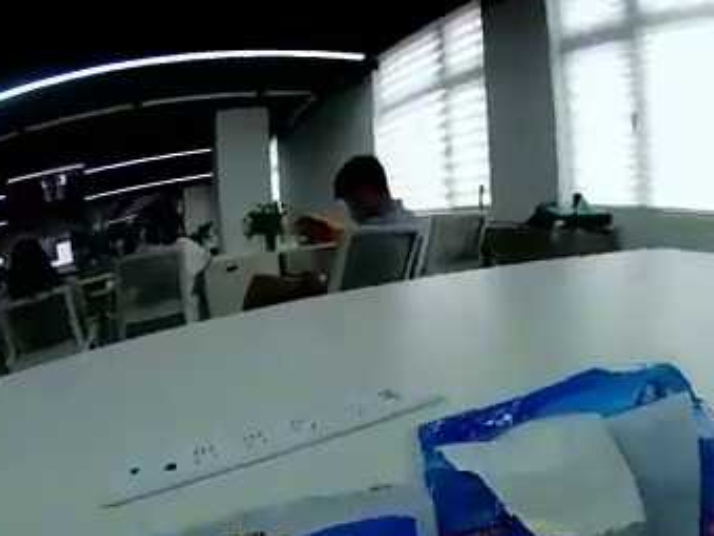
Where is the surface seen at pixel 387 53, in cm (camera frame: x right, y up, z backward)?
(21.0, 252.4, -481.4)

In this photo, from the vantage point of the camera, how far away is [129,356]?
684mm

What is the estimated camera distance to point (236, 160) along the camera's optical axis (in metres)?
5.706

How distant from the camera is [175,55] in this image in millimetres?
3704

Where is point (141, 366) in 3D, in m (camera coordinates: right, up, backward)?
(-0.332, -0.128, -0.606)

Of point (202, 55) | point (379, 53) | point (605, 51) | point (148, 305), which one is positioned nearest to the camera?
point (605, 51)

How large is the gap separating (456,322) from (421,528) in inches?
18.76

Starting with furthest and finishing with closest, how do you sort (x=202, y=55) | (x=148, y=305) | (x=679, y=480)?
1. (x=202, y=55)
2. (x=148, y=305)
3. (x=679, y=480)

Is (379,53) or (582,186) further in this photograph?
(379,53)

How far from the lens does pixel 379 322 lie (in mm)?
684

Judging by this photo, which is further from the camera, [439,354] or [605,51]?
[605,51]

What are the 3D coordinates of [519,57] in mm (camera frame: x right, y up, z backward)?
(1090, 1624, -2918)

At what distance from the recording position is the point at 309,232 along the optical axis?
154.48 inches

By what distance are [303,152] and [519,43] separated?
12.462ft

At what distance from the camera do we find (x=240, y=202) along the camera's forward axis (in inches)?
224.40

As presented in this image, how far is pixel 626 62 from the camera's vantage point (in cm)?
210.4

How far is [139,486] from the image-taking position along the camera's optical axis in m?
0.276

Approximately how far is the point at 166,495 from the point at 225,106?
20.169 feet

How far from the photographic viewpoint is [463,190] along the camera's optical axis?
3718 mm

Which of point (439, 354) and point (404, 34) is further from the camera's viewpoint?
point (404, 34)

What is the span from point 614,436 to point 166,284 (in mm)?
3043

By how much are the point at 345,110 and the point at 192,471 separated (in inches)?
225.09

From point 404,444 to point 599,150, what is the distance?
268.2 cm
